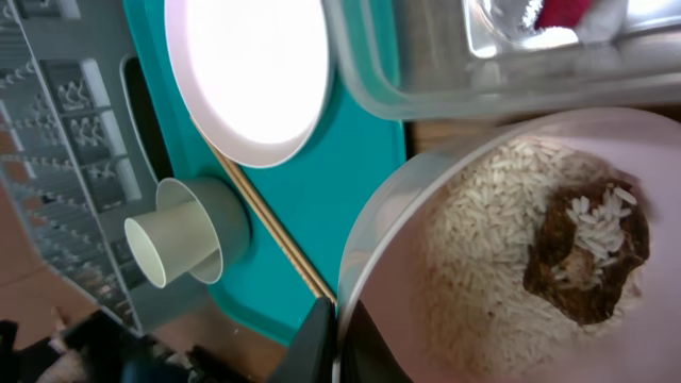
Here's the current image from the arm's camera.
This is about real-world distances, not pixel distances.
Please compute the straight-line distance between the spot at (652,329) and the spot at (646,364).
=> Best guess: 0.012 m.
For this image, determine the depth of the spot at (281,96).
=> Roughly 0.274 m from the viewpoint.
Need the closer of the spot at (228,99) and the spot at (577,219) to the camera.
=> The spot at (577,219).
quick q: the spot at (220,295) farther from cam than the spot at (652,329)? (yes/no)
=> Yes
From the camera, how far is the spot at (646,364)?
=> It's about 0.110 m away.
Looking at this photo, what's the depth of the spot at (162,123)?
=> Maybe 0.388 m.
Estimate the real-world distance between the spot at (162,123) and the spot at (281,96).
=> Roughly 0.191 m.
